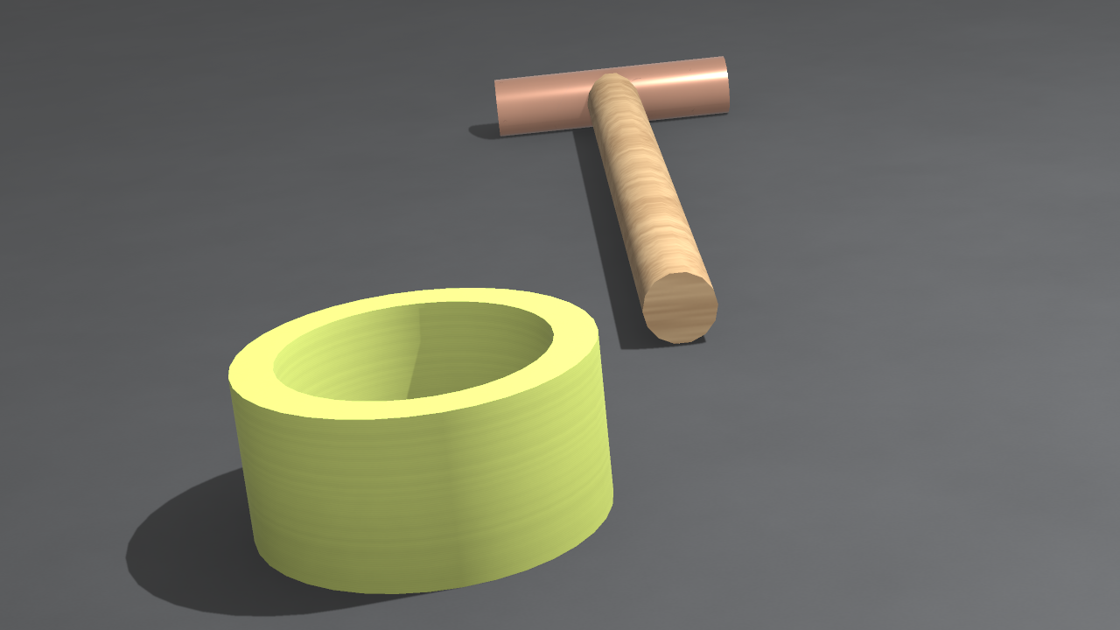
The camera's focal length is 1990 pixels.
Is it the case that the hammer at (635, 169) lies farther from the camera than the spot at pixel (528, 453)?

yes

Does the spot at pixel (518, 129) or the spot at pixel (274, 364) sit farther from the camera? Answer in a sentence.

Of the pair the spot at pixel (518, 129) and the spot at pixel (274, 364), the one farther out is the spot at pixel (518, 129).

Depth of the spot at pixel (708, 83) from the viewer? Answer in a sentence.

Measured from the camera, the spot at pixel (708, 83) is 94 cm away.

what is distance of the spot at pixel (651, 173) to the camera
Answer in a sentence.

Relative to the camera, the spot at pixel (651, 173) sits at a depth of 77 cm.

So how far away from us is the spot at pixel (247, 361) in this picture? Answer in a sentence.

The z-distance from the camera to the spot at pixel (247, 361) is 54 cm.

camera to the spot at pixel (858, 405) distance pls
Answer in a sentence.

The distance from the camera to the spot at pixel (858, 405) is 59 cm.

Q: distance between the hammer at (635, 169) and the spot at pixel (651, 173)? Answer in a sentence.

The estimated distance from the spot at pixel (651, 173) to the hammer at (635, 169) is 1 cm.

